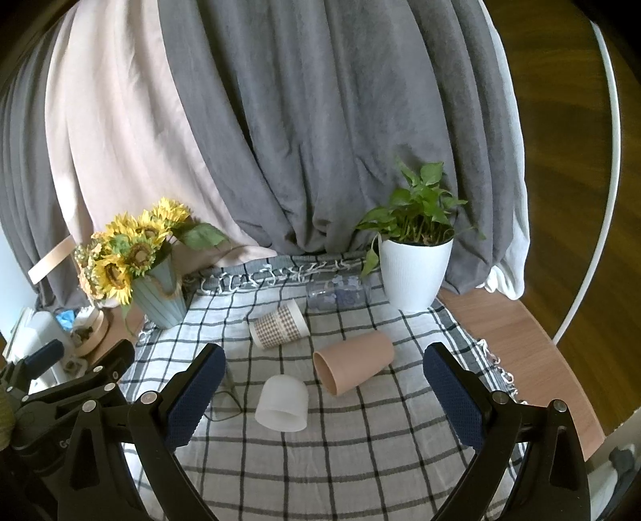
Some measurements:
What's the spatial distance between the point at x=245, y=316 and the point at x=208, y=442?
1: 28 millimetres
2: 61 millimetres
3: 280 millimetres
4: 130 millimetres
3
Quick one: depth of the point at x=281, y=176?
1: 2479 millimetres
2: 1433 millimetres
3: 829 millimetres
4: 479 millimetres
4
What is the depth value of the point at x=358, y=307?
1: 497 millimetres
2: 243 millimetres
1
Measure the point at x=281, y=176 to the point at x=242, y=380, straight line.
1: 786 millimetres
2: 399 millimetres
2
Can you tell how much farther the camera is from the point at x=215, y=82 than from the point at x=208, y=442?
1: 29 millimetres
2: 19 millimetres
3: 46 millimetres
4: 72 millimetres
3
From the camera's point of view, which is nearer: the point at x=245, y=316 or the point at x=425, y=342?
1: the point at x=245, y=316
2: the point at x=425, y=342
2
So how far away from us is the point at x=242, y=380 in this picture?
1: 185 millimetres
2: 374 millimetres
2
